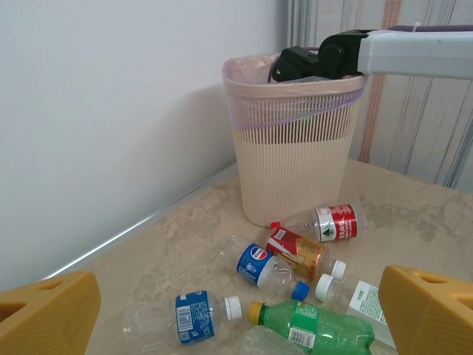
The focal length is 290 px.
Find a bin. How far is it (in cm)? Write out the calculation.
Location: (293, 129)
Endpoints: (235, 144), (355, 125)
Apparent size = √((355 - 235)² + (144 - 125)²) = 121 px
Actual size ≈ 21.1 cm
Depth = focal length × actual size / apparent size = 290 × 21.1 / 121 = 50.6 cm
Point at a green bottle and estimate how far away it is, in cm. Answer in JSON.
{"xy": [322, 332], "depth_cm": 35.4}
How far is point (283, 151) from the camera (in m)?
0.488
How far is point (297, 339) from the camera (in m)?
0.358
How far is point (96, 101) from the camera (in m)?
0.572
